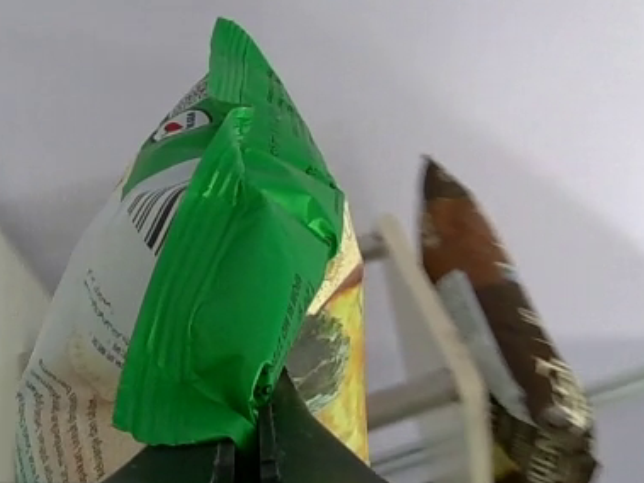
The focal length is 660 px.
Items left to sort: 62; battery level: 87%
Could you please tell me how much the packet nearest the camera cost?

Sorry, the photo can't show that.

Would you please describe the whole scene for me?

A crumpled packet with green, white and yellow areas fills much of the left side, close to the camera, with dark gripper tips at its lower edge. Behind it are some pale bars and a blurry, mostly brown item on the right. The background is a plain, light grey-white surface.

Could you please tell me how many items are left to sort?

62 items.

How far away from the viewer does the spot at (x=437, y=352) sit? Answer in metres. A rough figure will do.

0.48

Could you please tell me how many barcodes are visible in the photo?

There is one barcode visible.

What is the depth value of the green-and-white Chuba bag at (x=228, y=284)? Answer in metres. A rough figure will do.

0.11

